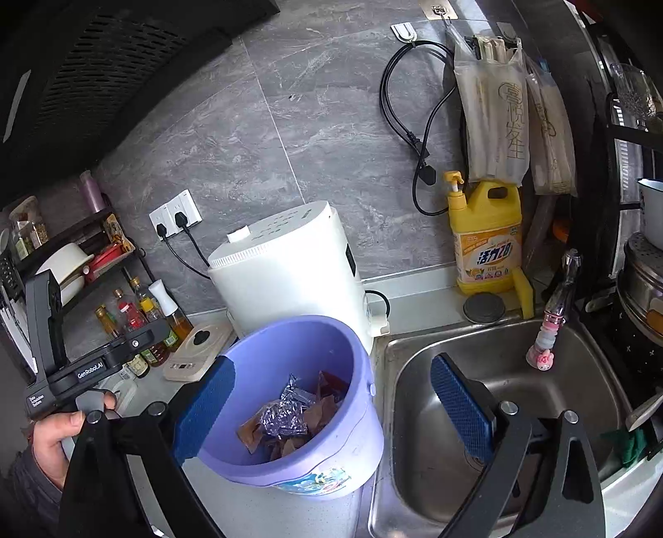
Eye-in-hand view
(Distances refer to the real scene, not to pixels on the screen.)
point-to-point distance the spot at pixel x=160, y=120–the spot at pixel x=175, y=410 = 26.2 inches
camera range to the spot at pixel x=376, y=489 = 8.7 inches
extra depth of the spot at pixel x=323, y=481 over the spot at pixel x=195, y=436 = 4.2 inches
lens-to-spot at pixel x=175, y=410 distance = 2.6 inches
the spot at pixel x=160, y=120 z distance from camera = 16.3 inches
